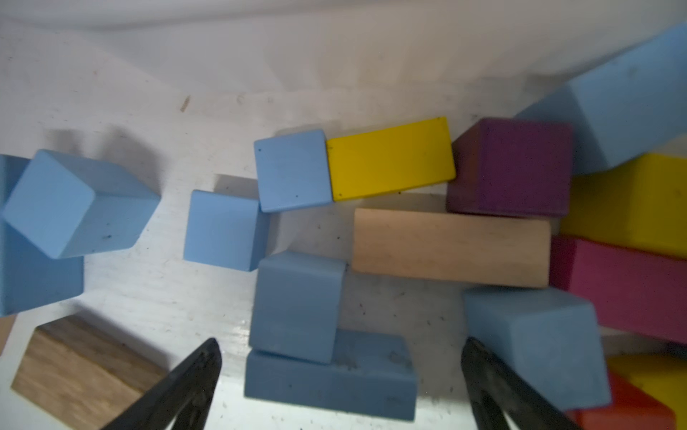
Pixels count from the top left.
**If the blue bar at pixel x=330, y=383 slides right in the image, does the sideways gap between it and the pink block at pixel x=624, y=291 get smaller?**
Yes

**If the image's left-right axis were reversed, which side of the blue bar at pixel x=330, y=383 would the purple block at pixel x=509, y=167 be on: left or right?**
Left

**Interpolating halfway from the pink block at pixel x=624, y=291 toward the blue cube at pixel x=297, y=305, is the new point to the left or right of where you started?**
Left

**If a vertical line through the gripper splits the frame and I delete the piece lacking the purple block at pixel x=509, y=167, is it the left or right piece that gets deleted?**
Left

